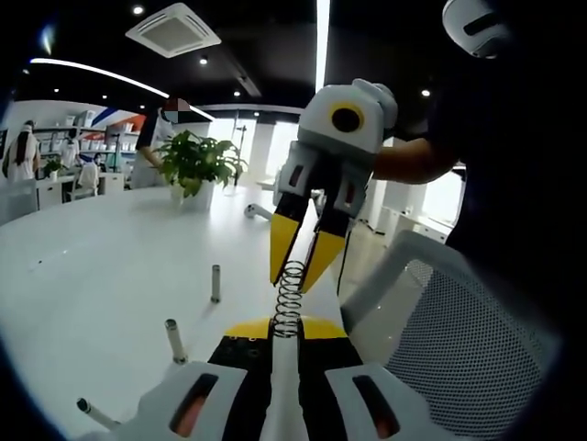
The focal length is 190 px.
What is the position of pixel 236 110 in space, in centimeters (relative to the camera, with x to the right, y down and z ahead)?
(-156.2, -341.4, 477.0)

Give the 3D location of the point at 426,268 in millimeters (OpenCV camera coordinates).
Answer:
(188, 55, 214)

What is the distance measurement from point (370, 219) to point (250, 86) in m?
4.470

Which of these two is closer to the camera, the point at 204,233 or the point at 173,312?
the point at 173,312

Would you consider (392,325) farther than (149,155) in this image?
No

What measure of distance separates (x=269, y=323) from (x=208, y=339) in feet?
0.460

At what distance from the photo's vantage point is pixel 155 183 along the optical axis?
120.3 centimetres

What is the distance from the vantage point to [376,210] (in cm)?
455.4

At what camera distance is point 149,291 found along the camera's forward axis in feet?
0.745

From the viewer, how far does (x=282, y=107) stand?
4371 mm

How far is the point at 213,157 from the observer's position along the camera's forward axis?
2.280 feet

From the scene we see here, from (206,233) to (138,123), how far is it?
5372mm

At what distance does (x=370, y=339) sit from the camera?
9.12 inches

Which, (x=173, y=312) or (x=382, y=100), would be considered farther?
(x=173, y=312)

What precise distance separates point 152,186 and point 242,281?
1.365 metres

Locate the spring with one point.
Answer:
(286, 308)

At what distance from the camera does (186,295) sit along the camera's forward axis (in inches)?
9.83

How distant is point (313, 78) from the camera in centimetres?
317.4
